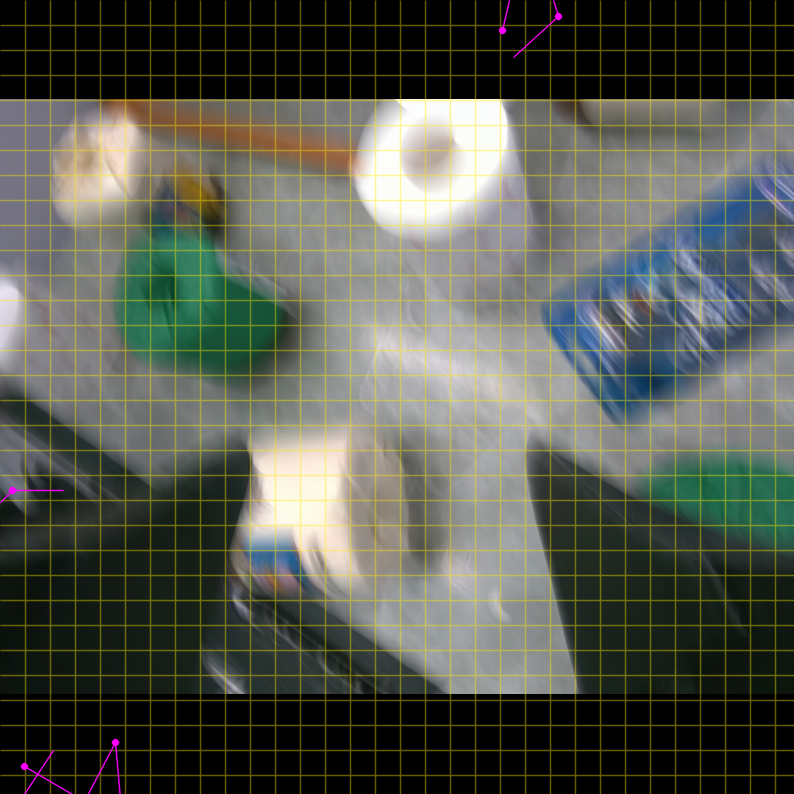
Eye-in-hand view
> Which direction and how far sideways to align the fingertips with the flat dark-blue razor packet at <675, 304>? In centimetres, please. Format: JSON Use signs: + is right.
{"right_cm": 19.3}
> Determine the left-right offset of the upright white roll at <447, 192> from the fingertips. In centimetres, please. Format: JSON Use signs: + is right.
{"right_cm": 3.0}
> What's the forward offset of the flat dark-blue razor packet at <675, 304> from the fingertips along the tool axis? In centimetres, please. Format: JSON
{"estimate_cm": 18.6}
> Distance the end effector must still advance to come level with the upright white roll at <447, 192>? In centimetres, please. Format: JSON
{"estimate_cm": 21.6}
